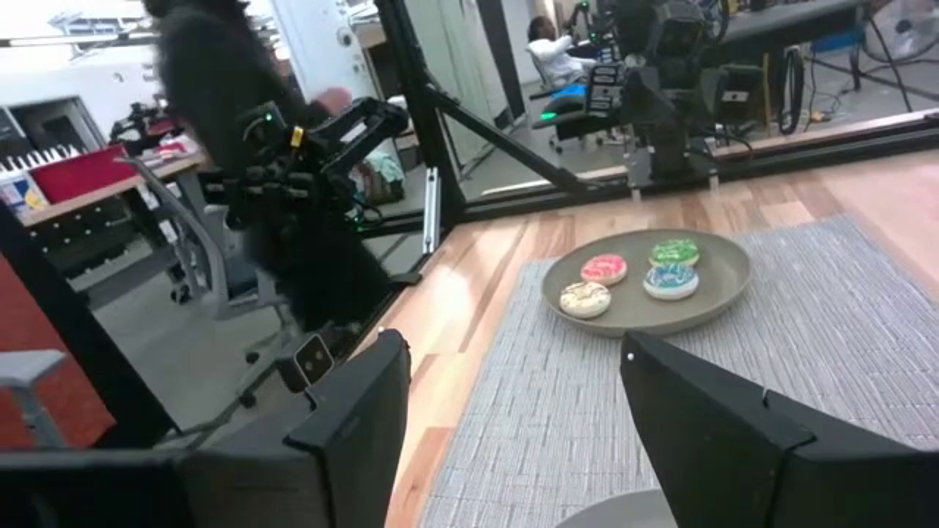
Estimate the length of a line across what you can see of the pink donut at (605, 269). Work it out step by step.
True size ≈ 4.7 cm
Opposite edges: (581, 269), (627, 269)
Apparent size = 627 - 581 = 46 px
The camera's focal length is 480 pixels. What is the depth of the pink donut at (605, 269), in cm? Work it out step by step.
Distance = focal length · true size / apparent size = 480 · 4.7 / 46 = 49.0 cm
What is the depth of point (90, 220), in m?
2.879
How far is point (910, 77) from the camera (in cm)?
328.4
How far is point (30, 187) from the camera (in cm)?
243.3
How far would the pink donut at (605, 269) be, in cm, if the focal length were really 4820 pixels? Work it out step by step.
Distance = focal length · true size / apparent size = 4820 · 4.7 / 46 = 492.5 cm
